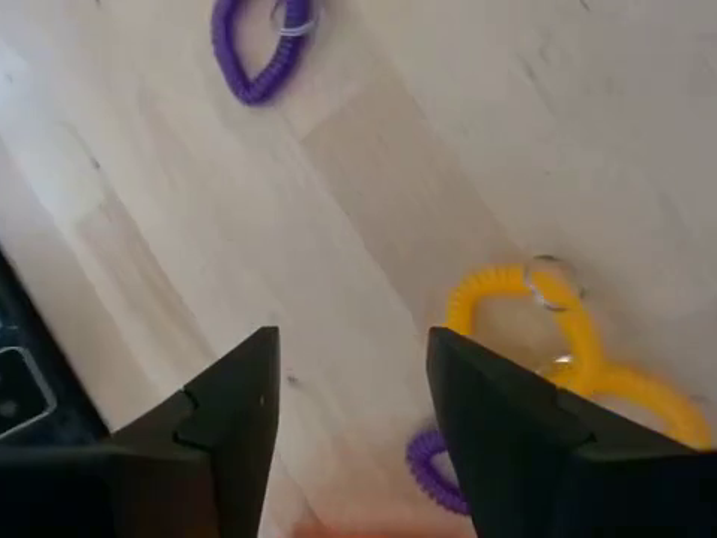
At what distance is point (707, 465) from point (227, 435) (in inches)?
1.95

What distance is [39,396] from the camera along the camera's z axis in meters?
0.24

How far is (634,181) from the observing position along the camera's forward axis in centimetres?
16.9

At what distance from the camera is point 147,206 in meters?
0.23

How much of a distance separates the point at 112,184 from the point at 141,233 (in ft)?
0.09

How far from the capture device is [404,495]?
214mm

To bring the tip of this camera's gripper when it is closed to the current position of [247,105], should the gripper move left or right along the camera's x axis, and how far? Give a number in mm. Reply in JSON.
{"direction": "left", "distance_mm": 47}

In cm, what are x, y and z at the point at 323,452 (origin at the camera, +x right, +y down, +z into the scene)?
(-1.6, 8.4, 22.2)

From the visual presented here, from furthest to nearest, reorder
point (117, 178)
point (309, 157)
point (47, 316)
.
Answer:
1. point (47, 316)
2. point (117, 178)
3. point (309, 157)

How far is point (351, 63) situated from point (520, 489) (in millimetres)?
162

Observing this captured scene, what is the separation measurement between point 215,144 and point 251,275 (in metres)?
0.06

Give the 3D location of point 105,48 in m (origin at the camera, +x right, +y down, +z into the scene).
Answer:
(-0.119, -0.104, 0.216)

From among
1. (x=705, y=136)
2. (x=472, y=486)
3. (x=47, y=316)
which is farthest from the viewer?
(x=47, y=316)

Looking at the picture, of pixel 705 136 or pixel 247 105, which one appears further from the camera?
pixel 247 105

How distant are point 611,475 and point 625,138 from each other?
144 millimetres

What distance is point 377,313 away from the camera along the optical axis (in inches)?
7.98

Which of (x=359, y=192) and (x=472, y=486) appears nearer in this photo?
(x=472, y=486)

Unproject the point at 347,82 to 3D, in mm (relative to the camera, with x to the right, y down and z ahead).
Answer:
(-5, -72, 189)

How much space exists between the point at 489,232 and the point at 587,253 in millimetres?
34

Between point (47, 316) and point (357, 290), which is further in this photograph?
point (47, 316)

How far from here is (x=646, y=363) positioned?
0.18 metres

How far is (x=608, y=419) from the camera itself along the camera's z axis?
0.07 metres

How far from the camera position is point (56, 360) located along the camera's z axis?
25.8cm

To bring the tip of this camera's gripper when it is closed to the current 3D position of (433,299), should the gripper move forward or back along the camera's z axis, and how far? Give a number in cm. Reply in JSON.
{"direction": "forward", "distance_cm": 8.5}

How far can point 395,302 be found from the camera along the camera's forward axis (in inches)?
7.86

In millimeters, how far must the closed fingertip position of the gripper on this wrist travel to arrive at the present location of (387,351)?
97

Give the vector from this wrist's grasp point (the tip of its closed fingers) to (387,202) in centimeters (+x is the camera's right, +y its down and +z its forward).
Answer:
(1.1, -4.4, 8.3)
